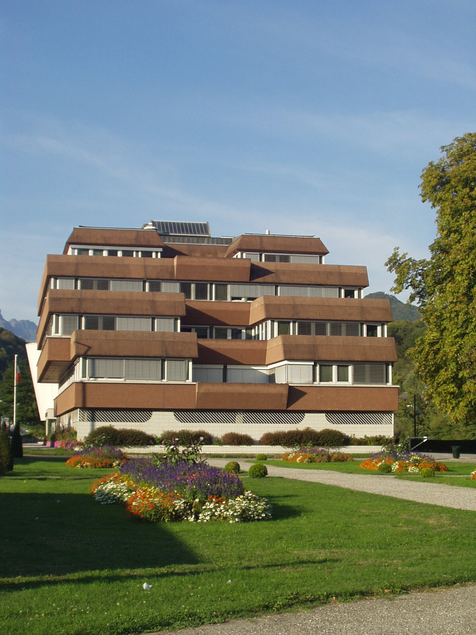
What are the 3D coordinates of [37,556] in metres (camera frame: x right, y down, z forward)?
(-2.92, 3.47, 10.10)

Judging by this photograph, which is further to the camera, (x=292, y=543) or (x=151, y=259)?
(x=151, y=259)

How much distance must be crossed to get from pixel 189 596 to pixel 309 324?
4536 centimetres

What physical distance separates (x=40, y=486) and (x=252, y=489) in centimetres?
612

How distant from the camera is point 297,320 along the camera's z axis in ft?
173

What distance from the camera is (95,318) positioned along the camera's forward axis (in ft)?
164

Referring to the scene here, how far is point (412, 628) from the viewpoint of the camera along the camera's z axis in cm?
697

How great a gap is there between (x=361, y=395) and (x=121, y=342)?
56.8 ft

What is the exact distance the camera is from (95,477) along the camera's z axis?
2334 cm

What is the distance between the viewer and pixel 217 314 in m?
55.1

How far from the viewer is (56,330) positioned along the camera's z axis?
1991 inches

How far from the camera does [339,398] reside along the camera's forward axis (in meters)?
49.1

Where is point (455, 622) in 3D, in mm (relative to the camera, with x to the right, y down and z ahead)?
(2245, 3149, 7168)

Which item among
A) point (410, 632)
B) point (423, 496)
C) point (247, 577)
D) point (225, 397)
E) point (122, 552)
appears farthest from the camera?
point (225, 397)

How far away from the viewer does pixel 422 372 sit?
2953cm

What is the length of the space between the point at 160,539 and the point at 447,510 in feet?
21.9

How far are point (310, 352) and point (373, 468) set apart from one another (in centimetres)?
2088

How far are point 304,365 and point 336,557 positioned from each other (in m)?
39.3

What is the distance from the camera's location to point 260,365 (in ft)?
174

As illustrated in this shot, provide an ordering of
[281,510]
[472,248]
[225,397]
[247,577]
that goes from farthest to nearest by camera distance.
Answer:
1. [225,397]
2. [472,248]
3. [281,510]
4. [247,577]

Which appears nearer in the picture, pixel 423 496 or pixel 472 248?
pixel 423 496

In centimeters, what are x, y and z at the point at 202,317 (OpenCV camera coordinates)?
(-282, -2, 5462)

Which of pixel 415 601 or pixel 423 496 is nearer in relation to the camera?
pixel 415 601
